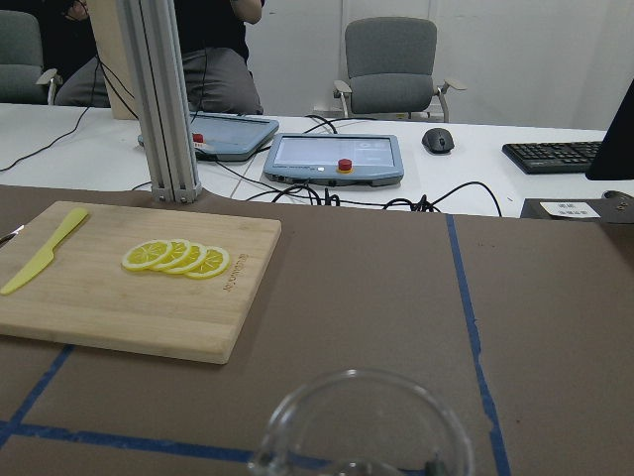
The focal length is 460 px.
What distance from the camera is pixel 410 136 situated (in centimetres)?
120.4

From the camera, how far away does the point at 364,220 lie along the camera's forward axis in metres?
0.650

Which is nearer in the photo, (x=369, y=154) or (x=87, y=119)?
(x=369, y=154)

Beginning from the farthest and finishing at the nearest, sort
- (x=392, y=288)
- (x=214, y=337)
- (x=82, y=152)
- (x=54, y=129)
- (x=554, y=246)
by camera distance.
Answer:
(x=54, y=129) > (x=82, y=152) > (x=554, y=246) > (x=392, y=288) > (x=214, y=337)

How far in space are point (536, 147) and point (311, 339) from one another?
0.899 m

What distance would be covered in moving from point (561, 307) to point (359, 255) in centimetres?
23.6

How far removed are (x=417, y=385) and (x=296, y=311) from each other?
148 mm

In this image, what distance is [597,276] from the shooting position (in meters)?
0.551

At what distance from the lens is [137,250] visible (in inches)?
21.52

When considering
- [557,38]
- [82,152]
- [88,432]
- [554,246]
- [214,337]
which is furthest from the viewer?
[557,38]

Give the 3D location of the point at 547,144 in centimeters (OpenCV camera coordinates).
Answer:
(56.1, -22.6, 112.2)

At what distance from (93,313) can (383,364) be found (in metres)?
0.294

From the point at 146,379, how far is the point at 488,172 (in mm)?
863

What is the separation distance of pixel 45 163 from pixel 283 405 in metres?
0.949

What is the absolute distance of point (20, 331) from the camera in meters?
0.451

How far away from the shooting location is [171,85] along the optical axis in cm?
58.4

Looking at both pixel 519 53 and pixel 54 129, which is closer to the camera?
pixel 54 129

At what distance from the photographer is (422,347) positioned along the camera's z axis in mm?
453

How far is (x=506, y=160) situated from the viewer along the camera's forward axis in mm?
1084

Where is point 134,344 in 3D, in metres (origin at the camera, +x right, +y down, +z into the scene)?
(-0.175, 0.103, 0.436)

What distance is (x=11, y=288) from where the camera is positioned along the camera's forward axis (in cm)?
49.2

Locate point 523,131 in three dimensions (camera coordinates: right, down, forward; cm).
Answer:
(55.9, -28.6, 124.7)

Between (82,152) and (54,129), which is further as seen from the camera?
(54,129)
